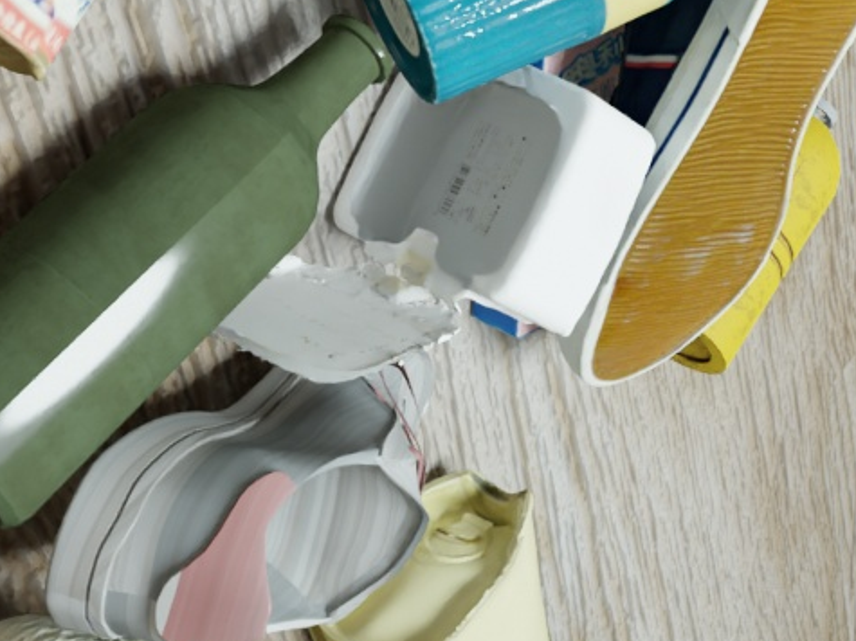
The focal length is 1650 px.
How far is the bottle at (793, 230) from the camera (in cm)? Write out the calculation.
Opposite edges: (834, 114), (687, 368)
Real span ≈ 16.2 cm
Span in pixels = √((834 − 687)² + (368 − 114)²) = 293 px
Distance from the camera = focal length × real span ÷ span in pixels = 1650 × 16.2 ÷ 293 = 91.2 cm
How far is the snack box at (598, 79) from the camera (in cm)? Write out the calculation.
Opposite edges: (603, 35), (502, 334)
Real span ≈ 15.0 cm
Span in pixels = √((603 − 502)² + (334 − 35)²) = 316 px
Distance from the camera = focal length × real span ÷ span in pixels = 1650 × 15.0 ÷ 316 = 78.3 cm
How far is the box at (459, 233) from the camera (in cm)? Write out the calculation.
Opposite edges: (538, 67), (313, 382)
Real span ≈ 15.5 cm
Span in pixels = √((538 − 313)² + (382 − 67)²) = 387 px
Distance from the camera = focal length × real span ÷ span in pixels = 1650 × 15.5 ÷ 387 = 66.1 cm
